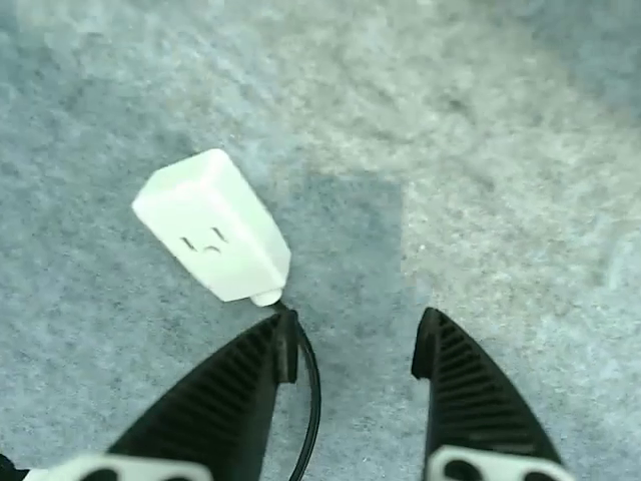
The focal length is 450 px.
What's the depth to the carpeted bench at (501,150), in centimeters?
14 centimeters
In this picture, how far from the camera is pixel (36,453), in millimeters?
245 millimeters
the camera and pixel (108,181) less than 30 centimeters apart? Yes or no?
yes
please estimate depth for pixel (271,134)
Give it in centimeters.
14 centimeters
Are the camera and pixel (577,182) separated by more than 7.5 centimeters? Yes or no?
yes
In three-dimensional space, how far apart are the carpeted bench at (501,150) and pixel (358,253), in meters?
0.06 meters
